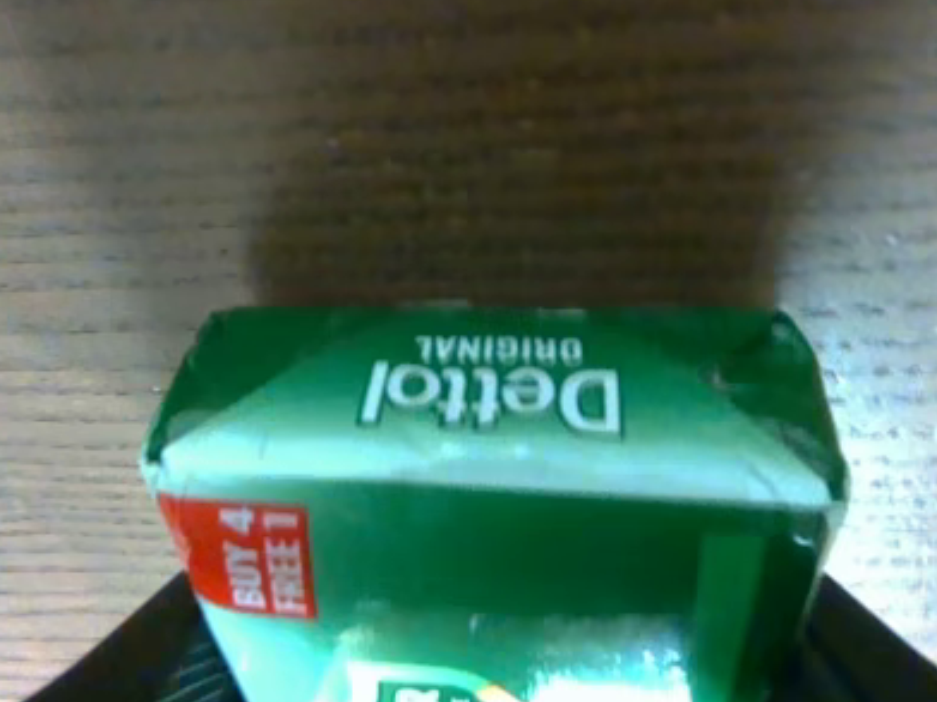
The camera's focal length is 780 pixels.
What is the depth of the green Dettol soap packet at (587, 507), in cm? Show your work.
Physical size ≈ 5.3 cm
Endpoints: (161, 507), (842, 507)
Size in pixels = 842 - 161 = 681 px
Depth = focal length * physical size / size in pixels = 780 * 5.3 / 681 = 6.1 cm
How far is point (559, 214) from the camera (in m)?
0.071
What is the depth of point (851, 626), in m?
0.064
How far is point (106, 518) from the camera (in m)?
0.104
